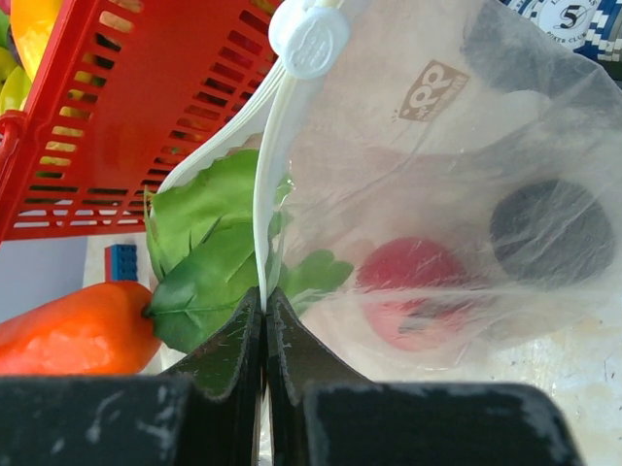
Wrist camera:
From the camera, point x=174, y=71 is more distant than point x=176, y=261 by 0.166 metres.
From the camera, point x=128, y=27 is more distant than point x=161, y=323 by 0.118 metres.
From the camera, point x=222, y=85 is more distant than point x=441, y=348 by 0.086 metres.
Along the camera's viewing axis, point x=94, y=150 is 0.346 metres out.
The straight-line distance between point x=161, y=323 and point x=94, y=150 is 0.240 metres.
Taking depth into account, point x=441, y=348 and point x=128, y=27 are 0.316 metres apart.
